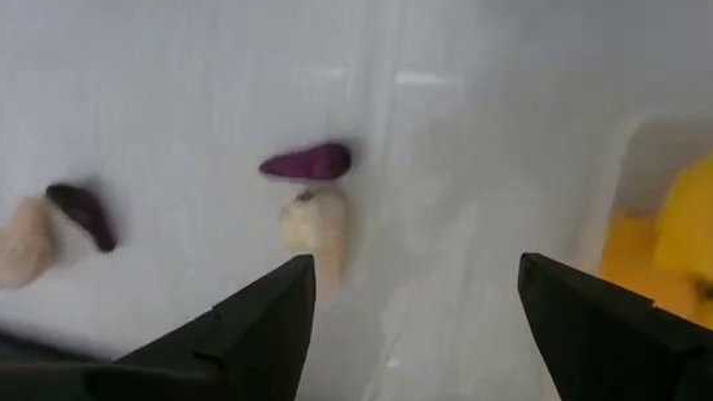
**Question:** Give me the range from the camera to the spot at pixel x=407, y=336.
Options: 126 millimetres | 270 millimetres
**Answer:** 270 millimetres

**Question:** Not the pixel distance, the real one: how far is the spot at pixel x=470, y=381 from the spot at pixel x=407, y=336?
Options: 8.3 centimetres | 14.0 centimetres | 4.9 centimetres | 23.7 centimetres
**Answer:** 4.9 centimetres

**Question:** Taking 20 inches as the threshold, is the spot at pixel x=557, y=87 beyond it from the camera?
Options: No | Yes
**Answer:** No

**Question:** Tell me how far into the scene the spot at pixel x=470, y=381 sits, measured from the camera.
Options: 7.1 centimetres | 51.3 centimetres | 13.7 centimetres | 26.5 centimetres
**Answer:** 26.5 centimetres

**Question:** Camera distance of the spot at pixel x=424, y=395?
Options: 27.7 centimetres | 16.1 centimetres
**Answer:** 27.7 centimetres

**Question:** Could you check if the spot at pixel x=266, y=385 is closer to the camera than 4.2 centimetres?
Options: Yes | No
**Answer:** No

